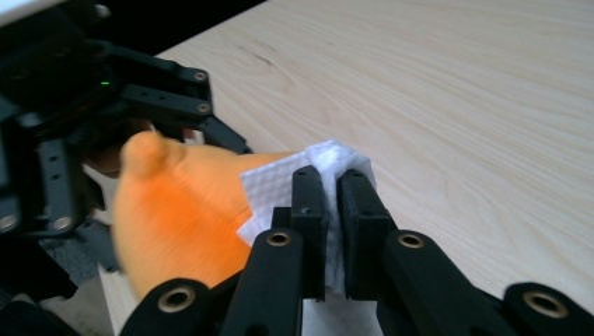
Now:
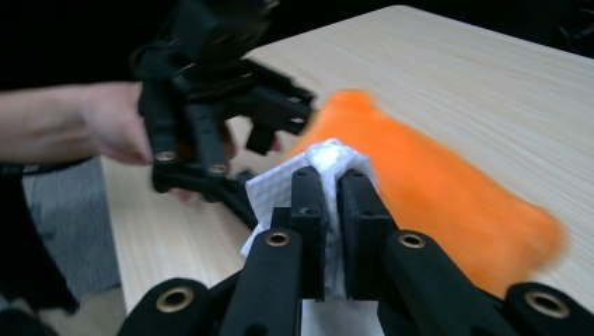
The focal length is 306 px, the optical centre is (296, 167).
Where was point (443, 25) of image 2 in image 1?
out of view
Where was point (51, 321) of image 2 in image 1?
[50, 306]
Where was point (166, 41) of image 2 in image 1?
moved
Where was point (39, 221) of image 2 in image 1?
hidden
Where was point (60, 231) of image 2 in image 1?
hidden
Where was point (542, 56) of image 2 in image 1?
out of view
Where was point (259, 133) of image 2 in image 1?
moved
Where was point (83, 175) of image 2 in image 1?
hidden
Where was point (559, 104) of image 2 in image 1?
[505, 35]
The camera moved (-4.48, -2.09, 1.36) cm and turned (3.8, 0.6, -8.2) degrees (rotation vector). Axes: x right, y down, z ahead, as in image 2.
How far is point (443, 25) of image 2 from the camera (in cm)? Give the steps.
Same point in image 1: out of view, so can't triangulate
Estimated depth ~ 53.0 cm
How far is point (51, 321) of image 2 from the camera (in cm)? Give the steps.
Same point in image 1: (50, 306)
Lens distortion: small
With the camera's turn undone = (50, 306) rotated by (-3.8, -0.6, 8.2) degrees = (18, 294)
Shift in x = 18 - 51 = -33 px
Pixels from centre = 18 - 296 = -278 px
Depth = (focal length * move right - pixels from centre * move ahead) / shift = (306 * (-4.48) - (-278) * 1.36) / (-33) = (-1370.88 - (-378.08)) / (-33) = -992.8 / (-33) = 30.1 cm
